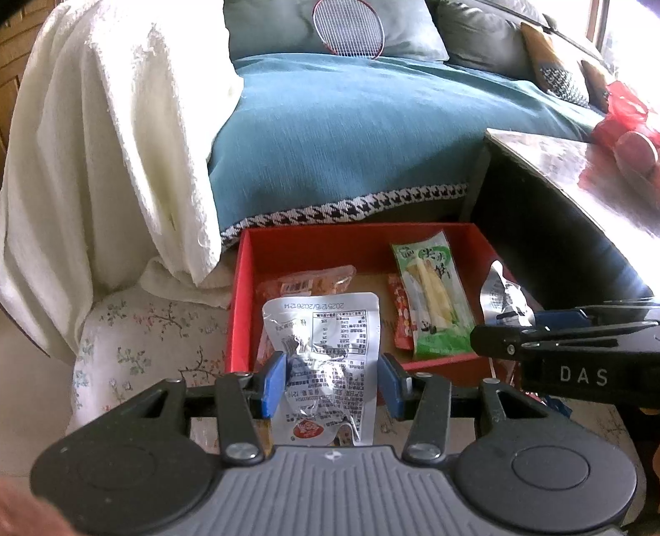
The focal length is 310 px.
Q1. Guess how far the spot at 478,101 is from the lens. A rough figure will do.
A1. 44 centimeters

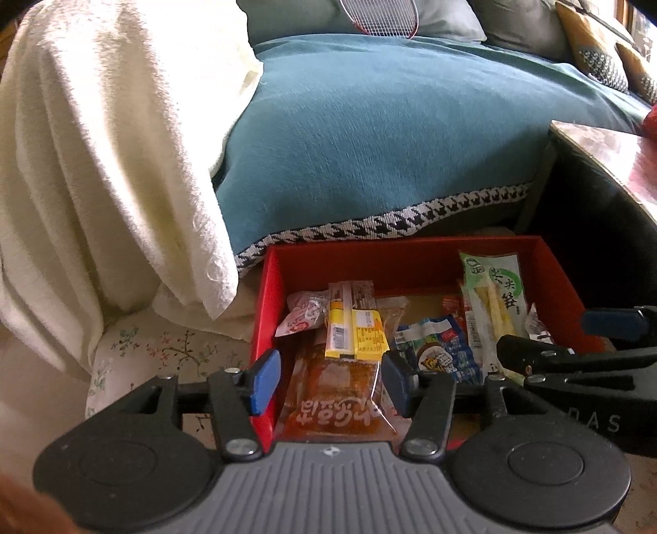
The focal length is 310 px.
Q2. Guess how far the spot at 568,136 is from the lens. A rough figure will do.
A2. 22 centimeters

